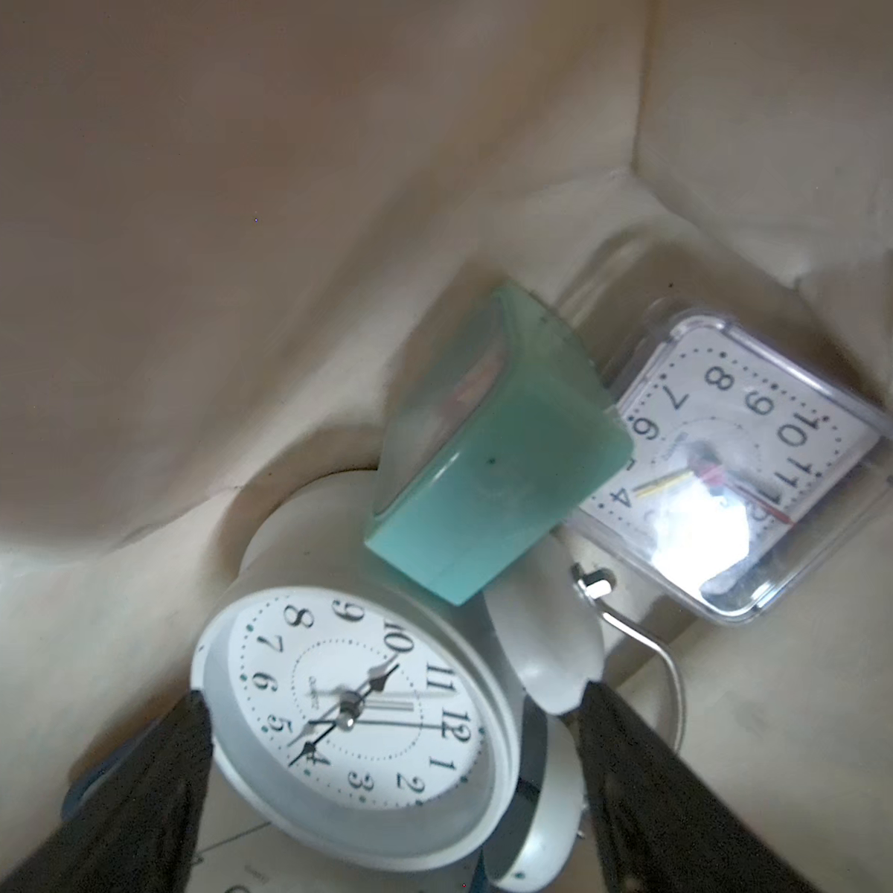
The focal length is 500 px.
The round clock at (347,719) sits on which side of the fingers, left or right? left
How far ahead of the fingertips, along the approach axis, is the round clock at (347,719)? Use metres. 0.047 m
